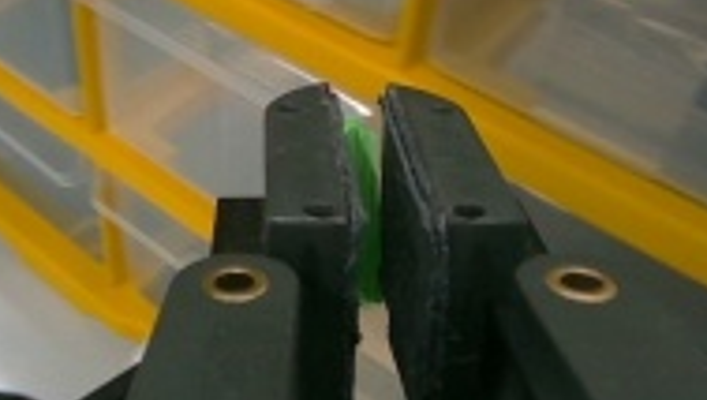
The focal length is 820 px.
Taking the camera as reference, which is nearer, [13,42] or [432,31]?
[432,31]

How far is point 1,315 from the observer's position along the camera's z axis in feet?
1.242

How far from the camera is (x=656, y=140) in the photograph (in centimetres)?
16.7

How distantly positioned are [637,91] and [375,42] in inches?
2.38

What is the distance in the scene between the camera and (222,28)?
0.701ft

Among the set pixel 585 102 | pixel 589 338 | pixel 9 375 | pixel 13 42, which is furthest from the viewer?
pixel 9 375

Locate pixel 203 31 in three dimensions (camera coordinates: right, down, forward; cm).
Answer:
(-4.2, -4.7, 22.1)

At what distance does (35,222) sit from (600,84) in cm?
30.2

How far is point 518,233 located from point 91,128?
0.247 meters

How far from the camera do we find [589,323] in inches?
2.69

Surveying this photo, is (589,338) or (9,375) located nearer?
(589,338)

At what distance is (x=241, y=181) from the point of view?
26.2 cm

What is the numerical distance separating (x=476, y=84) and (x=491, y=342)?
0.375 feet

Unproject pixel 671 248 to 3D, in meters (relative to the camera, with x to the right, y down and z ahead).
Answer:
(0.063, 0.009, 0.170)

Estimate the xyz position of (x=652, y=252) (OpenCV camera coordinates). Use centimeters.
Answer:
(6.0, 1.0, 17.3)

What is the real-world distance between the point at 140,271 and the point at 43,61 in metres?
0.102

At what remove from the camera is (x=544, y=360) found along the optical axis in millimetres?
67

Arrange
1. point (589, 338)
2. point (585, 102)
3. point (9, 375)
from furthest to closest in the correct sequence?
1. point (9, 375)
2. point (585, 102)
3. point (589, 338)

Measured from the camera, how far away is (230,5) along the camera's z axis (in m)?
0.208

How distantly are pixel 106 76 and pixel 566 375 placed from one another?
24.4cm

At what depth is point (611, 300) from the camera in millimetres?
71

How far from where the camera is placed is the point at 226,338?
63 mm
